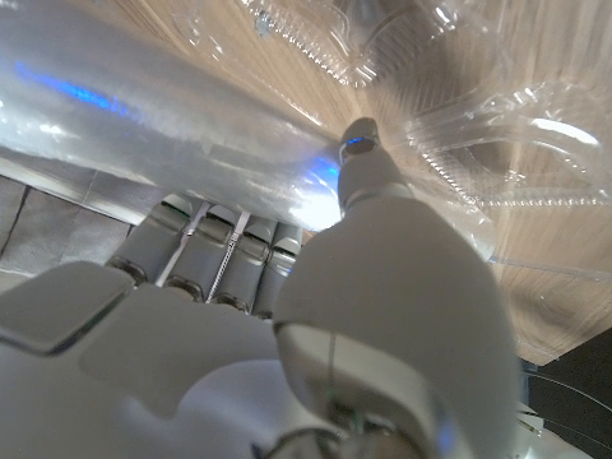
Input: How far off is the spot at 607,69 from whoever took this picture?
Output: Measured from the camera, the spot at 607,69 is 0.144 metres away.
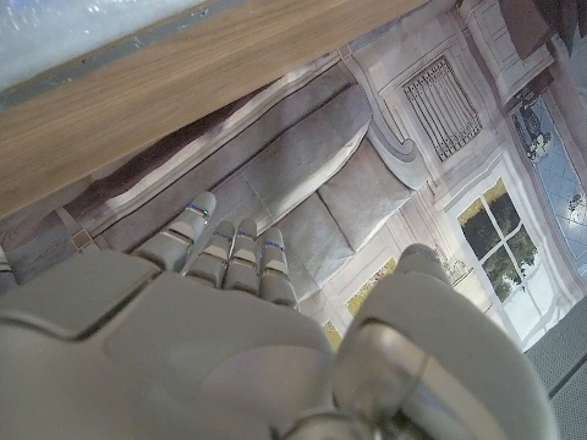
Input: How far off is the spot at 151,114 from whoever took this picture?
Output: Measured from the camera, the spot at 151,114 is 0.361 metres away.
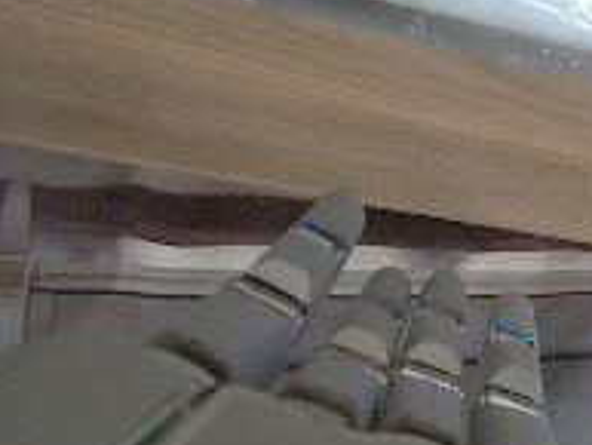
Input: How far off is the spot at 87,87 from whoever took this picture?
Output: Measured from the camera, the spot at 87,87 is 0.398 metres away.
